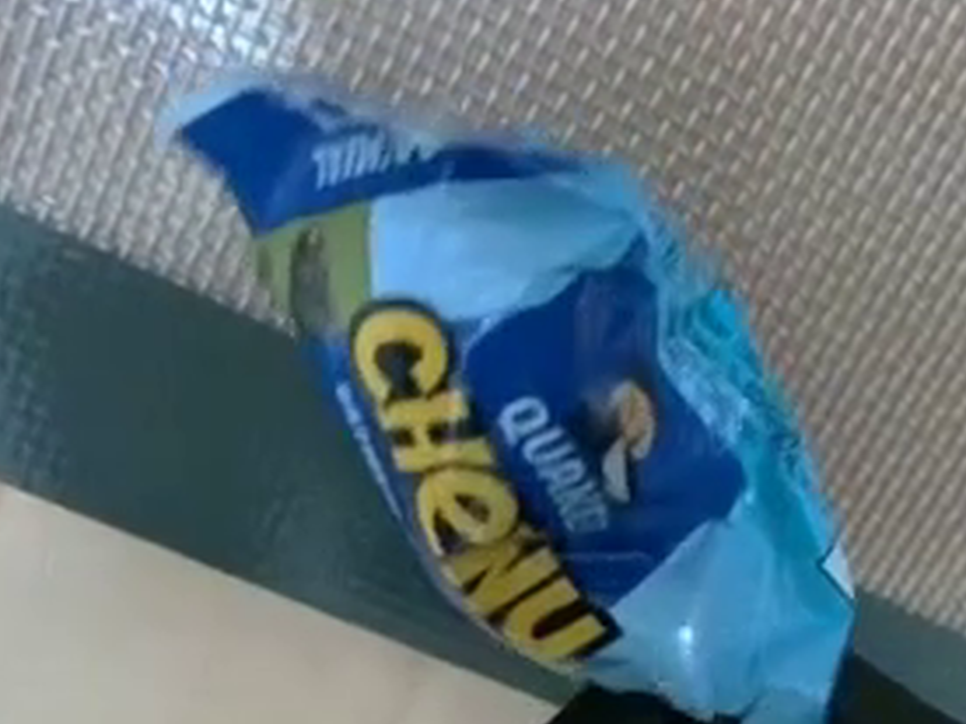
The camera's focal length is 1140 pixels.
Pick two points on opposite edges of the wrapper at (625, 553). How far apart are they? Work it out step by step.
Physical span ≈ 2.9 cm
Endpoints: (492, 630), (804, 450)
Span in pixels = sqrt((804 - 492)^2 + (630 - 450)^2) = 360 px
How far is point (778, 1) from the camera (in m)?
0.103
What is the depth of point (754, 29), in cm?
10.4
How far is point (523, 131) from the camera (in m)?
0.106
